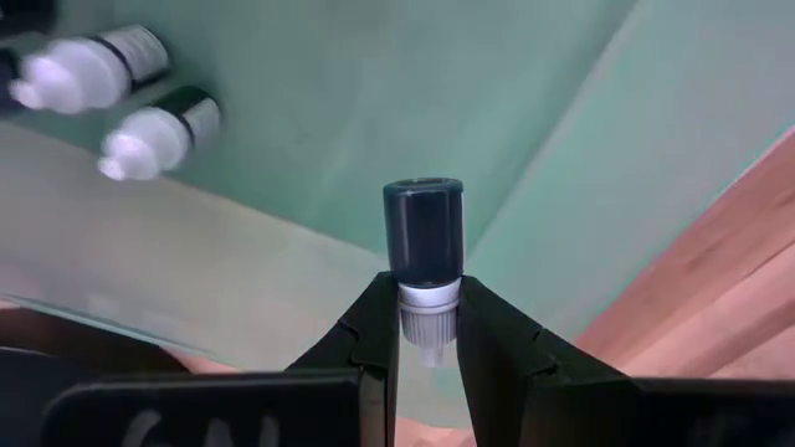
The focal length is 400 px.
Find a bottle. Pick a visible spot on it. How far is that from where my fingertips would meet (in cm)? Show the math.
Where the fingertips would meet: at (437, 298), depth ≈ 11.0 cm
Bottle: at (172, 126), depth ≈ 11.8 cm
Forward = object depth − fingertip depth = 11.8 − 11.0 = 0.8 cm
Right of the fingertips ≈ -7.8 cm
Down from the fingertips ≈ -4.9 cm
Distance = √(forward² + right² + down²) = √(0.8² + (-7.8)² + (-4.9)²) = 9.2 cm
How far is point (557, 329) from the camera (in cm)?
19.9
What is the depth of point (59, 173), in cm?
16.4
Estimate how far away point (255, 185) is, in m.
0.16
